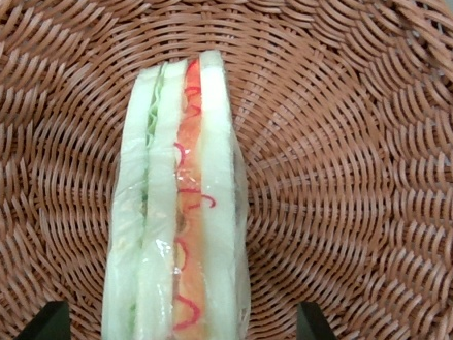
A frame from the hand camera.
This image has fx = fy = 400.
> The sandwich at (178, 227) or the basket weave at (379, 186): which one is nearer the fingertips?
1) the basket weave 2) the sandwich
2
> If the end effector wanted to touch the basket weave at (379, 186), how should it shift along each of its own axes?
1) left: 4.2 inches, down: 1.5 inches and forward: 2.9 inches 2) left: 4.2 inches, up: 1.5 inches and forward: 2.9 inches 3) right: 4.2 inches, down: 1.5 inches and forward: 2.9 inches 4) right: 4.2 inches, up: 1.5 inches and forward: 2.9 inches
4
